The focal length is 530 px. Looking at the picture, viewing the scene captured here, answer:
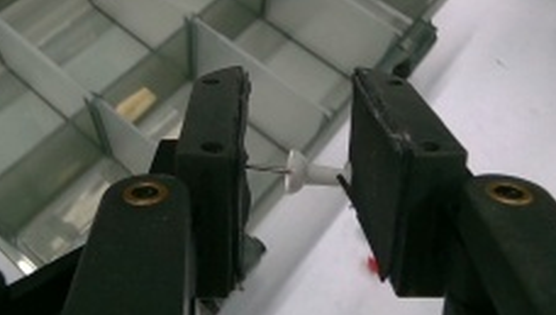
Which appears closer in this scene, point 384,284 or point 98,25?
point 384,284

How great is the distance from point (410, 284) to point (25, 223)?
0.160 m

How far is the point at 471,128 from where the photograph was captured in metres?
0.238

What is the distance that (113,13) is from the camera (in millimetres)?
232

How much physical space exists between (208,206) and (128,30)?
18.3cm

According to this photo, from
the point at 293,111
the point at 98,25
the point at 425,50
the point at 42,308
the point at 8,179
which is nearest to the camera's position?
the point at 42,308

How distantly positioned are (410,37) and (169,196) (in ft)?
0.532

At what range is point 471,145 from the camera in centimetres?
23.4

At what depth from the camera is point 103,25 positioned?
0.236 metres

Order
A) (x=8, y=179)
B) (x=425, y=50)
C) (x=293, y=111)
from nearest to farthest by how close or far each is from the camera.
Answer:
1. (x=8, y=179)
2. (x=293, y=111)
3. (x=425, y=50)

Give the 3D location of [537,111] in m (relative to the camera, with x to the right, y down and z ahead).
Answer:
(0.120, -0.022, 0.247)

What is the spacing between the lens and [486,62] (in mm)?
256

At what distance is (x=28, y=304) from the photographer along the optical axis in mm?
65

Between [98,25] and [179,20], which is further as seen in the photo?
[98,25]

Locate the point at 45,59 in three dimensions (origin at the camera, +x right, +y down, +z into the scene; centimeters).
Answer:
(-8.0, -3.4, 17.8)

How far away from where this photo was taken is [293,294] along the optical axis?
0.642 ft

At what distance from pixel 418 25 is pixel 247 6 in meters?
0.073

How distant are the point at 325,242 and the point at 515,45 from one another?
5.74 inches

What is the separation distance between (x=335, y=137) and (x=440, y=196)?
16.0cm

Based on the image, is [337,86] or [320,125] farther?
[337,86]

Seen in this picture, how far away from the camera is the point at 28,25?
23.1cm

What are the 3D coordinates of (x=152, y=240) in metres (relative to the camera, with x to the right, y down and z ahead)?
(-0.015, 0.010, 0.062)

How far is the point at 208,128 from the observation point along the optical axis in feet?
0.262
